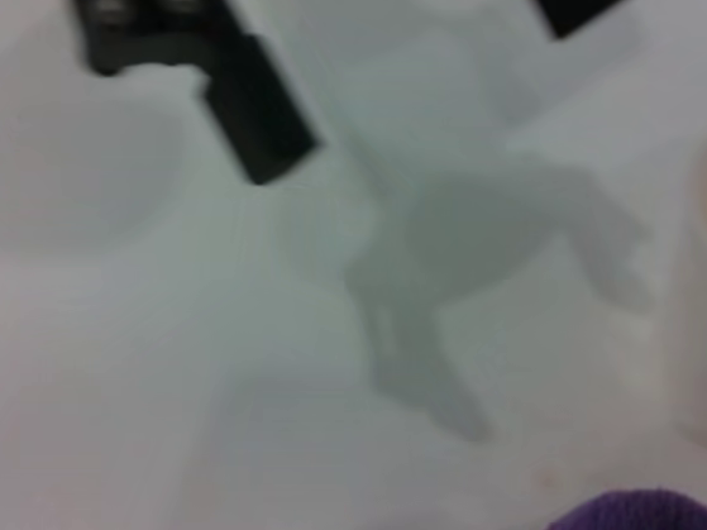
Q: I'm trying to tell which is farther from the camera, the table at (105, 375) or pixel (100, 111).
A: pixel (100, 111)
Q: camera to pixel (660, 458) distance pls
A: about 8.9 in
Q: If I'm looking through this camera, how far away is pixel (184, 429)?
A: about 9.3 in
